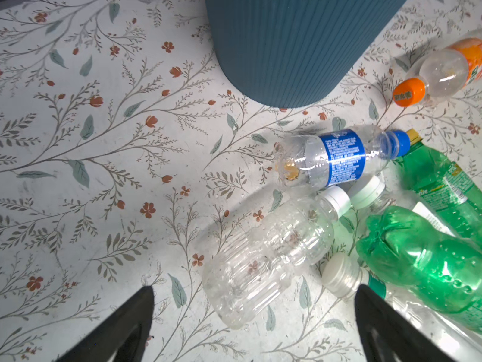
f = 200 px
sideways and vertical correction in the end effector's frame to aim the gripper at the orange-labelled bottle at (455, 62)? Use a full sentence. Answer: To center the orange-labelled bottle at (455, 62) on the tool axis, the gripper moves 25.2 cm right and 9.8 cm up.
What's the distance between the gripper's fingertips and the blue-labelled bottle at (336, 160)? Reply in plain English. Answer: Straight-line range from the fingertips to the blue-labelled bottle at (336, 160): 15.9 cm.
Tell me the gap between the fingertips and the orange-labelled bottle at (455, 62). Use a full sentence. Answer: Distance from the claw tips to the orange-labelled bottle at (455, 62) is estimated at 34.8 cm.
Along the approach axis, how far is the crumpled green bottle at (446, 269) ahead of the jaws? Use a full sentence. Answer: The gripper's remaining advance to be level with the crumpled green bottle at (446, 269) is 4.7 cm.
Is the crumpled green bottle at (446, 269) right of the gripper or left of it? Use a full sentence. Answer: To grasp the crumpled green bottle at (446, 269), the jaws have to slide right.
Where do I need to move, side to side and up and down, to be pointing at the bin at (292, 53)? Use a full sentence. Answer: The alignment correction needed for the bin at (292, 53) in the gripper's own frame is 3.9 cm right and 10.3 cm up.
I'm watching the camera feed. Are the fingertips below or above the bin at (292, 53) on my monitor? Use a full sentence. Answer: The fingertips appear below the bin at (292, 53) in the picture.
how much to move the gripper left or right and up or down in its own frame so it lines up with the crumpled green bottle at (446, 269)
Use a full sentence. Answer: The in-plane displacement from the gripper axis to the crumpled green bottle at (446, 269) amounts to 14.9 cm right and 3.8 cm down.
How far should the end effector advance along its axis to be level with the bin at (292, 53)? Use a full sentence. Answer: The along-axis distance from the fingertips to the bin at (292, 53) works out to 15.7 cm.
